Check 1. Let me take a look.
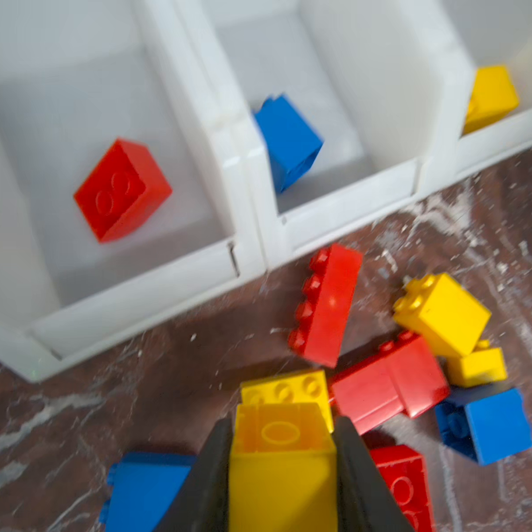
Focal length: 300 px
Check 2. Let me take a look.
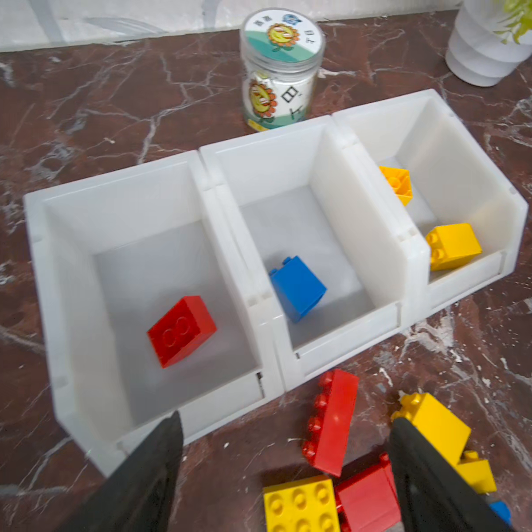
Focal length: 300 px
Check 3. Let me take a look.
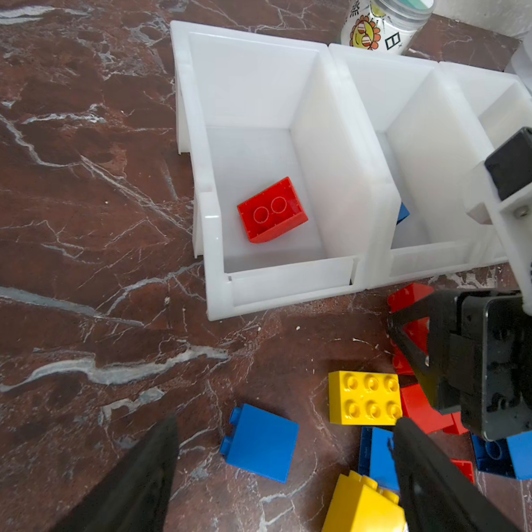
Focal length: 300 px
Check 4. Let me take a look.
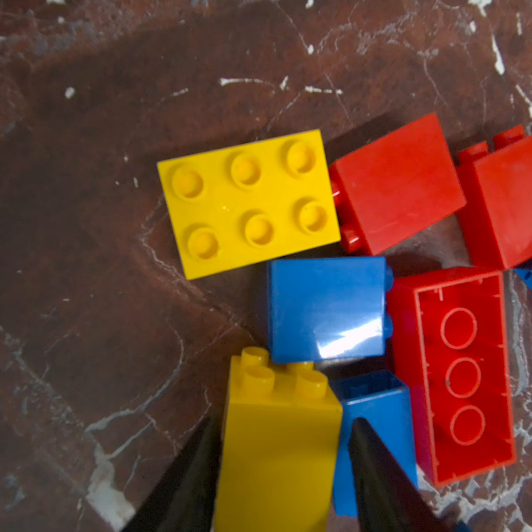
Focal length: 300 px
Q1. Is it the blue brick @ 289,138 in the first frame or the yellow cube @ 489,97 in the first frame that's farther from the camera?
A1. The yellow cube

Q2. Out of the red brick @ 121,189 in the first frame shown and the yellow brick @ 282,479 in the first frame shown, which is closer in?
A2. The yellow brick

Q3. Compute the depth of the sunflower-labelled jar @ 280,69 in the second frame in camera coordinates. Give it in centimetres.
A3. Around 28.3 cm

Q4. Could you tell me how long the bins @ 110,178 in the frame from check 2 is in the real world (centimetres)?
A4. Around 36.3 cm

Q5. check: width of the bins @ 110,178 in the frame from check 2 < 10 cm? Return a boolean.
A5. False

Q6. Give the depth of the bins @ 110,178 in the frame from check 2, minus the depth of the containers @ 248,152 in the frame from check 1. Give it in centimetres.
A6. 9.0 cm

